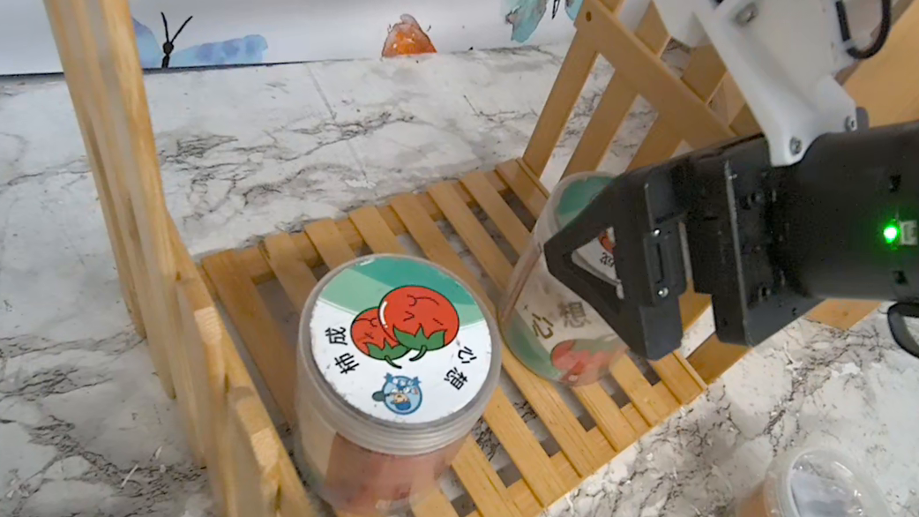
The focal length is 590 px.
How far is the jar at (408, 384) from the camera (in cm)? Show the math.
True span: about 7.7 cm
Opposite edges: (296, 383), (495, 385)
Apparent span = sqrt((495 - 296)^2 + (385 - 383)^2) = 199 px
Distance = focal length * true span / apparent span = 590 * 7.7 / 199 = 22.8 cm
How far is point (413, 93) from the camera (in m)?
0.502
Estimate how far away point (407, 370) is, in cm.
23.1
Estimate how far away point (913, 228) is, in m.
0.164
